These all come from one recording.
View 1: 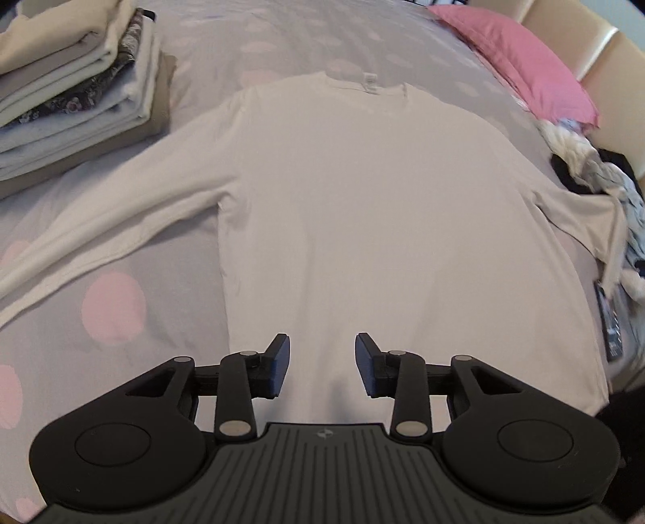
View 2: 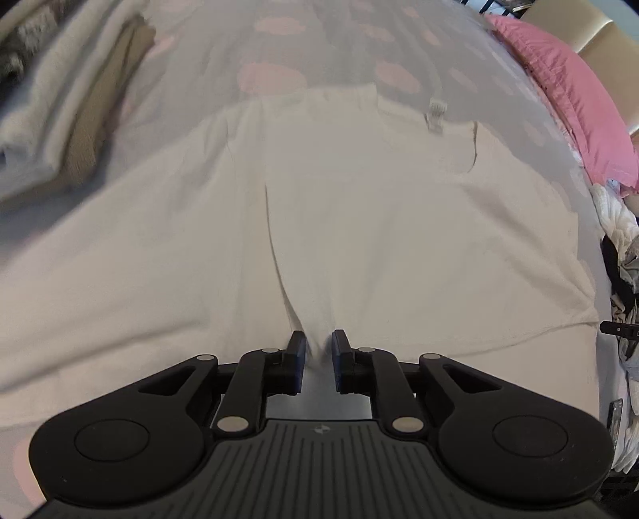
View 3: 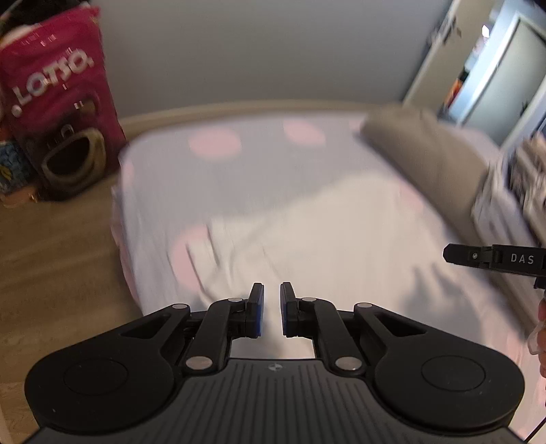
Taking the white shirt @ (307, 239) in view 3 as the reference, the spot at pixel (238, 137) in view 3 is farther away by 0.107 m.
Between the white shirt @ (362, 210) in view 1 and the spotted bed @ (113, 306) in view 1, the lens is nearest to the spotted bed.
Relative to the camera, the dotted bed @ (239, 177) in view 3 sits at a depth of 0.320 m.
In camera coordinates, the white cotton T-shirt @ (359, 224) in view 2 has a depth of 0.230 m.
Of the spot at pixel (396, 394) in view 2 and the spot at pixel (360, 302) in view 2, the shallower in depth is the spot at pixel (396, 394) in view 2.
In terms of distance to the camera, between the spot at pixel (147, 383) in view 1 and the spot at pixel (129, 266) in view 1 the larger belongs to the spot at pixel (129, 266) in view 1.
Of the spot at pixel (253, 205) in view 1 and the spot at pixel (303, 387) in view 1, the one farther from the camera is the spot at pixel (253, 205) in view 1.
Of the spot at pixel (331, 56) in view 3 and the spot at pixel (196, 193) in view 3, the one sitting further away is the spot at pixel (331, 56) in view 3.
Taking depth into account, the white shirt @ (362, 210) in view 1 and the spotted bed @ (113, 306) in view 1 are 0.275 m apart.
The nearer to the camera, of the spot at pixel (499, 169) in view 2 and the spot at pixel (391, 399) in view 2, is the spot at pixel (391, 399) in view 2.
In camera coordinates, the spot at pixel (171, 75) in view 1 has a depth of 0.374 m.
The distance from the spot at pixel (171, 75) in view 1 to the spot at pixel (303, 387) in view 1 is 0.502 m.
